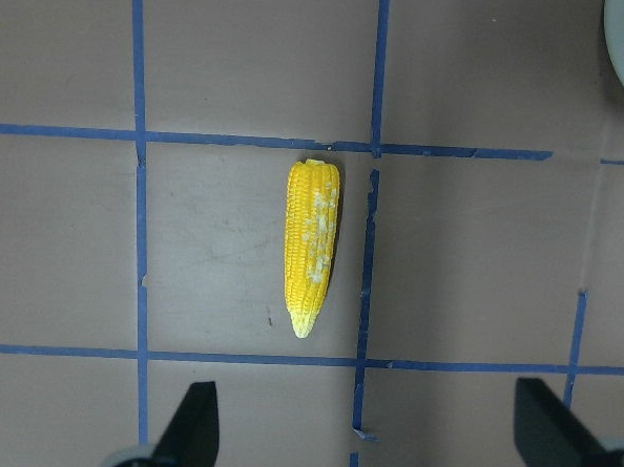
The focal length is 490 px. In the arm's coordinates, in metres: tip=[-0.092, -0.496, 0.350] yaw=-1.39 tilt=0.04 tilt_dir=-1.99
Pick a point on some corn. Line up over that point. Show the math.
Corn: pixel (313, 191)
Going straight down, the gripper lands at: (328, 232)
Error right in the picture ≈ -0.014 m
Error up in the picture ≈ 0.040 m
Picture right, in the arm's axes = (cos(yaw), sin(yaw)) = (cos(-1.39), sin(-1.39)) = (0.180, -0.984)
Picture up, in the arm's axes = (-sin(yaw), cos(yaw)) = (0.984, 0.180)
Move = error right × picture right + error up × picture up = -0.014 × (0.180, -0.984) + 0.040 × (0.984, 0.180) = (0.037, 0.021) m
Target = tip + move = (-0.092, -0.496) + (0.037, 0.021) = (-0.055, -0.475) m
Length of the move = √(0.037² + 0.021²) = 0.043 m
Lined up to begin with (within 0.02 m)? 0.043 ≥ 0.02, so no
